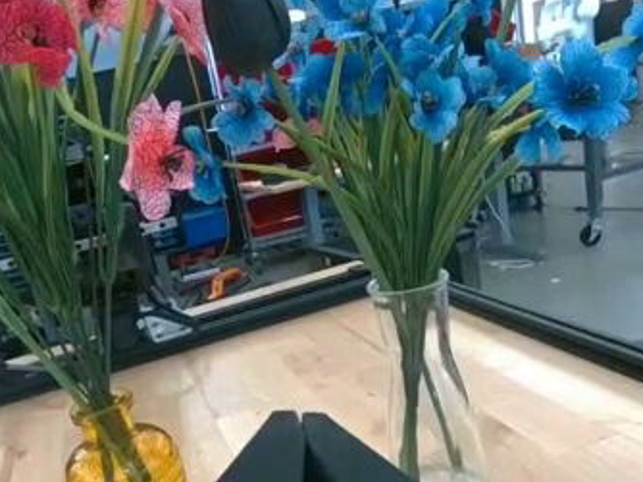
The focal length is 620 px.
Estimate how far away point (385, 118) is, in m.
0.306
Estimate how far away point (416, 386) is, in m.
0.361
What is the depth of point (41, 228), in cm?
25.8
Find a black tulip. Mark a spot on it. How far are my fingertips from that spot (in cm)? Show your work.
Where the fingertips would meet: pixel (304, 432), depth ≈ 10.9 cm
Black tulip: pixel (243, 16), depth ≈ 24.2 cm
Ahead = object depth - fingertip depth = 24.2 - 10.9 = 13.3 cm
Right of the fingertips ≈ -1.1 cm
Down from the fingertips ≈ -13.9 cm
Distance = sqrt(ahead^2 + right^2 + down^2) = sqrt(13.3^2 + (-1.1)^2 + (-13.9)^2) = 19.3 cm
